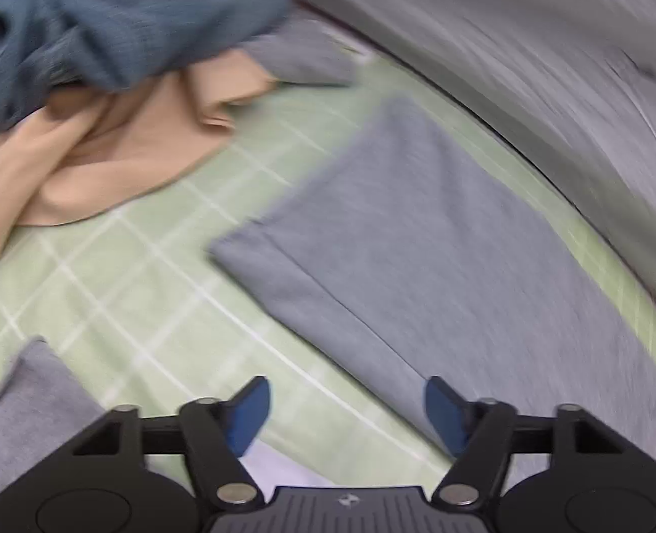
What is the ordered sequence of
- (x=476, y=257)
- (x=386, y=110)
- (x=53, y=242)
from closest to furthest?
(x=53, y=242), (x=476, y=257), (x=386, y=110)

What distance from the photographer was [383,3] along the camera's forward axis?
0.333m

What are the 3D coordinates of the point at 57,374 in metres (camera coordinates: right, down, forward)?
(-0.142, 0.052, 0.154)

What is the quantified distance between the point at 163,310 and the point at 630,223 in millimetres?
456

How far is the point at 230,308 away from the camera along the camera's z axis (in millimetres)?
201

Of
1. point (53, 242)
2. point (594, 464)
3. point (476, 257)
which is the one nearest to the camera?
point (594, 464)

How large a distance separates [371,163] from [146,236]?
0.559 feet

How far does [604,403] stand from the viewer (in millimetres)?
257

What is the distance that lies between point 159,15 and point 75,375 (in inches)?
8.21

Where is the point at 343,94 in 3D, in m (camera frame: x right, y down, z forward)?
(0.012, -0.154, 0.314)

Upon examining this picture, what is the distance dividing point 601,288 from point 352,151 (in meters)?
0.292

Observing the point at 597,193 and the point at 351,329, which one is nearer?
the point at 351,329

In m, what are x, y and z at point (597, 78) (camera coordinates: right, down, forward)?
(0.259, -0.193, 0.268)

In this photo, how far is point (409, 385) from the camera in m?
0.211

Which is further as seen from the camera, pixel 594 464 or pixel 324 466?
pixel 324 466

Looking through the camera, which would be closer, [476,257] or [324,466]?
[324,466]

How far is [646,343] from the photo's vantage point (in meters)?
0.319

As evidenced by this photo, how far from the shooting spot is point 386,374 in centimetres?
20.9

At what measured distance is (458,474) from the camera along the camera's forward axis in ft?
0.203

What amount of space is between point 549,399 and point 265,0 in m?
0.409

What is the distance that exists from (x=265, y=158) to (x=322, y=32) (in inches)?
7.19

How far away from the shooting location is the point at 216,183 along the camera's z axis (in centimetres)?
23.4

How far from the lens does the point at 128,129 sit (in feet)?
0.707
